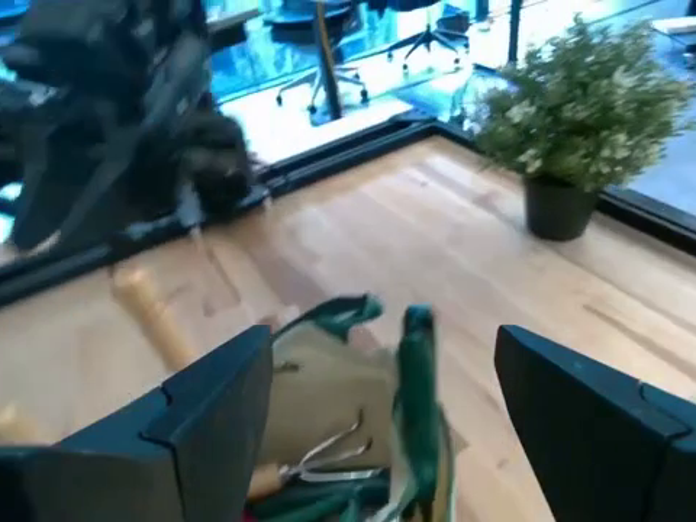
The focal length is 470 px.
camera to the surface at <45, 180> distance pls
The depth is 26.4 cm.
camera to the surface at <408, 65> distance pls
The depth is 359.8 cm.
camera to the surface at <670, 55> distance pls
The depth is 306.6 cm.
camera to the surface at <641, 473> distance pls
The depth is 6.2 cm.
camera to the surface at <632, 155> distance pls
The depth is 39.8 cm.
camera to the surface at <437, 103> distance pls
The depth is 302.8 cm.
